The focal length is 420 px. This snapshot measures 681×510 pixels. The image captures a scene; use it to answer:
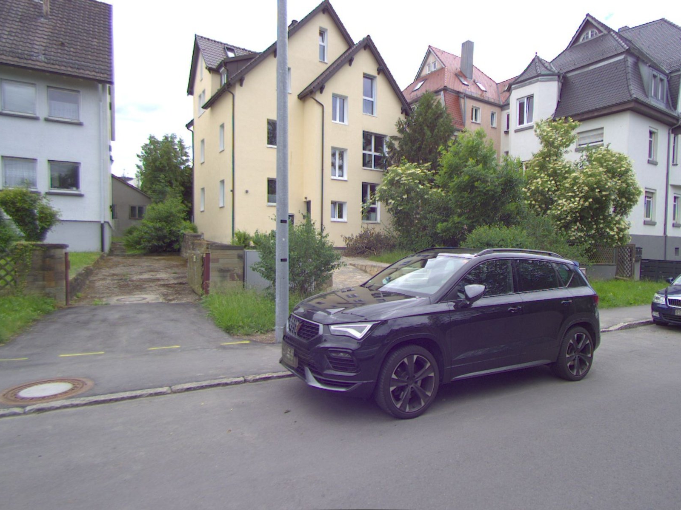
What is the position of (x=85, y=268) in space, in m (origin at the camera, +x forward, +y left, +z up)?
(12.87, 7.50, -0.38)

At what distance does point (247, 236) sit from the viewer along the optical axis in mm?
12185

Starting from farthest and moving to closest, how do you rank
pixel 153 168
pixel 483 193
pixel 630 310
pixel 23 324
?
1. pixel 153 168
2. pixel 483 193
3. pixel 630 310
4. pixel 23 324

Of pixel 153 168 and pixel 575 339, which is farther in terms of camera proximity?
pixel 153 168

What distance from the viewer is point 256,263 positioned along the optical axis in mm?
9873

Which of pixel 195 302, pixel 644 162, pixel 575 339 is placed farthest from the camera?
pixel 644 162

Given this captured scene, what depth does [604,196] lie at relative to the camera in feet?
59.7

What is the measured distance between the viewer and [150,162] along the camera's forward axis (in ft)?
106

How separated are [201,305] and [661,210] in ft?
89.1

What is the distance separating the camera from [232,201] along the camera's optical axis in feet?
71.9

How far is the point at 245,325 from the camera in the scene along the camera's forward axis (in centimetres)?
762

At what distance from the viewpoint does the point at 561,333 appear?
16.8 feet

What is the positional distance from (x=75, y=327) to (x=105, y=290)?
4.19m

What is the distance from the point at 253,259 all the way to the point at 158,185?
25.4 metres

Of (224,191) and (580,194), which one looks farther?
(224,191)

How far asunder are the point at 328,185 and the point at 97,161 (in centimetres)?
1064

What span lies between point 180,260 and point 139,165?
64.4 feet

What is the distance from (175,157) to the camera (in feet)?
106

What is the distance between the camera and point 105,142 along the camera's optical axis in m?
18.3

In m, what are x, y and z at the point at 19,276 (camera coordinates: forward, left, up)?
(9.18, 6.68, -0.43)

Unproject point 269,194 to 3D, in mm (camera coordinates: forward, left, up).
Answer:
(23072, 3819, 3180)

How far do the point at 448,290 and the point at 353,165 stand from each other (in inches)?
796

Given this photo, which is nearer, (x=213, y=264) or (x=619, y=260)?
(x=213, y=264)
